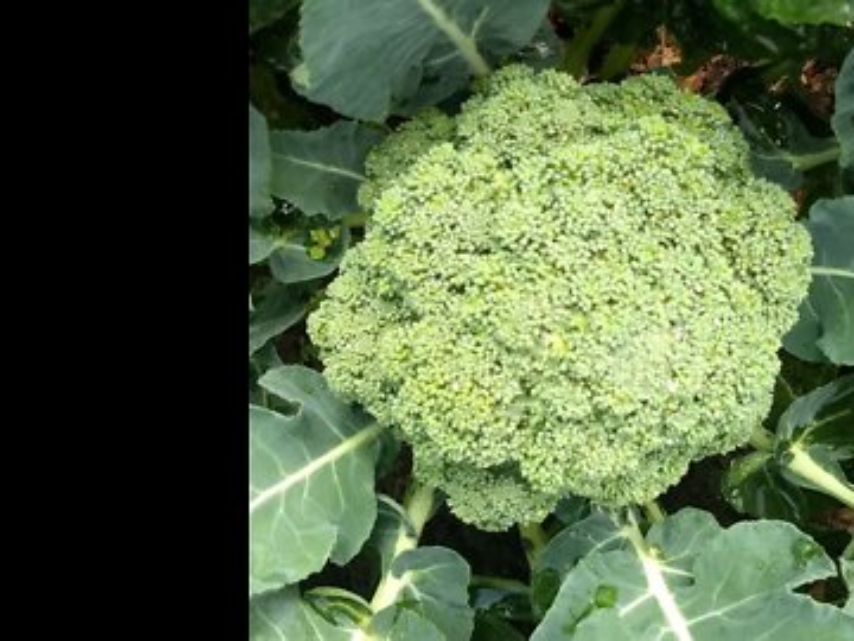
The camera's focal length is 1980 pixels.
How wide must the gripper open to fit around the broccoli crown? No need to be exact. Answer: about 16 cm
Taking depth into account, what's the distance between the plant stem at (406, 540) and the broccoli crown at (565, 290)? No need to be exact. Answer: about 15 cm
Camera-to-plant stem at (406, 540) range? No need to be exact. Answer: about 74 cm
